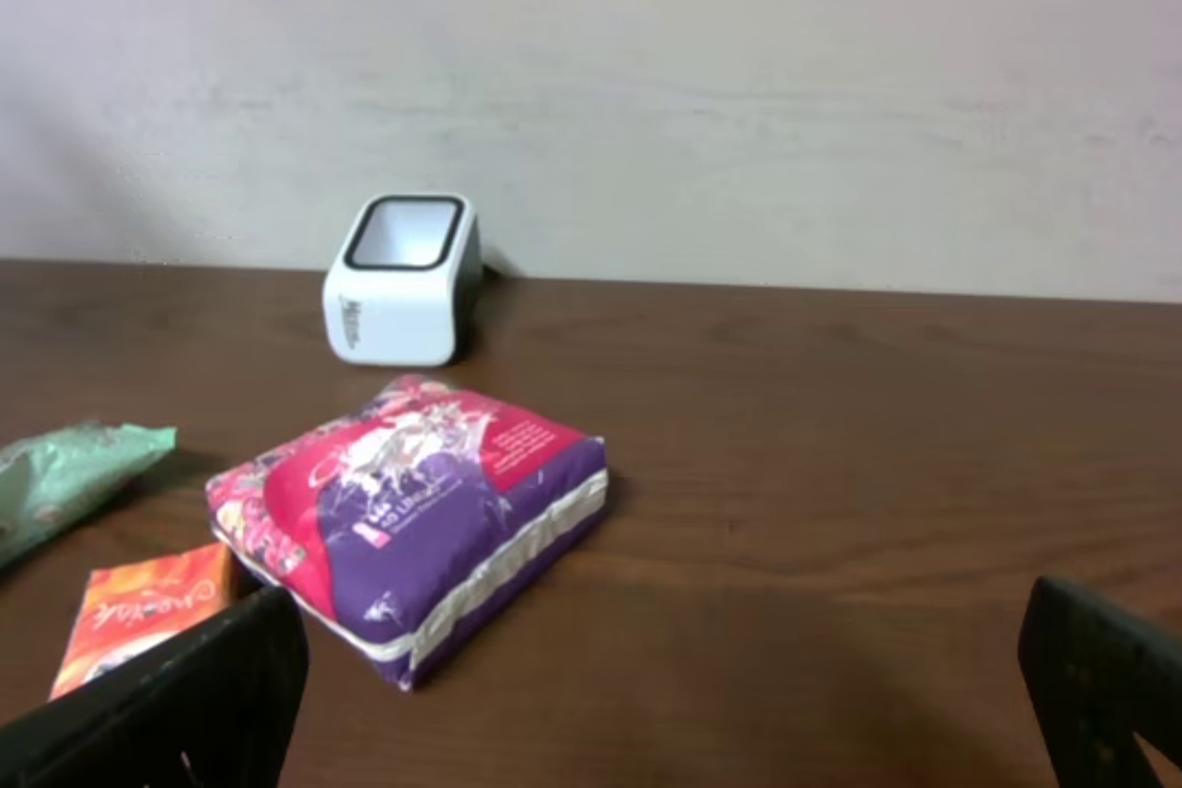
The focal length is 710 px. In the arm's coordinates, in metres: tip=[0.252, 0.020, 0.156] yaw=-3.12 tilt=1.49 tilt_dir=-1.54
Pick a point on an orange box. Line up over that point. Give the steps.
Orange box: pixel (156, 598)
Where the gripper would land: below the picture
Offset right in the picture ~ -0.195 m
Offset up in the picture ~ 0.130 m
Picture right, in the arm's axes = (cos(yaw), sin(yaw)) = (cos(-3.12), sin(-3.12)) = (-1.000, -0.022)
Picture up, in the arm's axes = (-sin(yaw), cos(yaw)) = (0.022, -1.000)
Move = offset right * picture right + offset up * picture up = -0.195 * (-1.000, -0.022) + 0.130 * (0.022, -1.000) = (0.198, -0.126) m
Target = tip + move = (0.252, 0.020) + (0.198, -0.126) = (0.450, -0.106) m
Length of the move = sqrt(0.198**2 + (-0.126)**2) = 0.235 m
Lined up already (within 0.02 m)? 0.235 >= 0.02, so no
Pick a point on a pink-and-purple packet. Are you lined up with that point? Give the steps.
Pink-and-purple packet: pixel (403, 515)
Where the gripper would land: below the picture
Offset right in the picture ~ -0.098 m
Offset up in the picture ~ 0.146 m
Picture right, in the arm's axes = (cos(yaw), sin(yaw)) = (cos(-3.12), sin(-3.12)) = (-1.000, -0.022)
Picture up, in the arm's axes = (-sin(yaw), cos(yaw)) = (0.022, -1.000)
Move = offset right * picture right + offset up * picture up = -0.098 * (-1.000, -0.022) + 0.146 * (0.022, -1.000) = (0.101, -0.144) m
Target = tip + move = (0.252, 0.020) + (0.101, -0.144) = (0.353, -0.124) m
Length of the move = sqrt(0.101**2 + (-0.144)**2) = 0.176 m
Lined up (within 0.02 m)? 0.176 >= 0.02, so no
